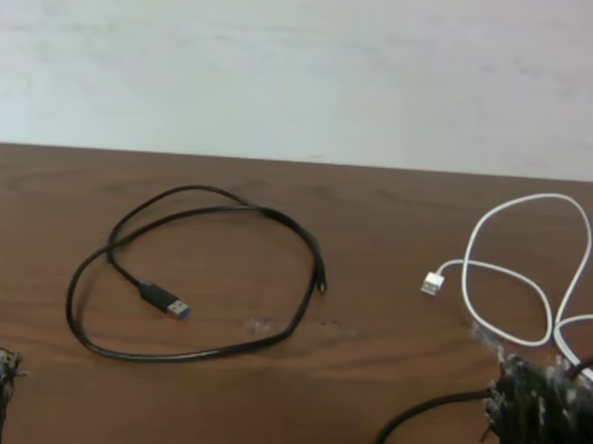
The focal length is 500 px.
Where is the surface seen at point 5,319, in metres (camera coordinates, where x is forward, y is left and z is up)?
(0.322, 0.203, -0.068)

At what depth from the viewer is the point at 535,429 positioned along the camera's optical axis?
0.082 metres

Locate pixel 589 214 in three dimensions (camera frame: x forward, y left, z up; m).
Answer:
(0.592, -0.322, 0.008)

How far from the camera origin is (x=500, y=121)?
0.623 meters

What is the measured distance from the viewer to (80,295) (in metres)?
0.356

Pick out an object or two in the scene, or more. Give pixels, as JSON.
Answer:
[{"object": "white cable", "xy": [583, 249]}, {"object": "looped black cable", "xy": [165, 298]}]

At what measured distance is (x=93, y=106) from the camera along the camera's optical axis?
56.0cm

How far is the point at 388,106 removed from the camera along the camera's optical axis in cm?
59.8

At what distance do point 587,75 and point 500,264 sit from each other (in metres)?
0.282

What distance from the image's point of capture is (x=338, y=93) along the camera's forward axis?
58.4 centimetres

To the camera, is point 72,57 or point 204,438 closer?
point 204,438

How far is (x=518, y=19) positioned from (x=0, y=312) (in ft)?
1.893

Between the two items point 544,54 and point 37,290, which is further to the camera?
point 544,54

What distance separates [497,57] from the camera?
0.582 metres

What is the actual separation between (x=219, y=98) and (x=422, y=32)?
233mm

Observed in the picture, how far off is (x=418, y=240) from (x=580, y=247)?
165 millimetres

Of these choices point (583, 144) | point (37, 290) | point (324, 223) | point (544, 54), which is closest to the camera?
point (37, 290)

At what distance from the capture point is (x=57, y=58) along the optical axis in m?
0.529
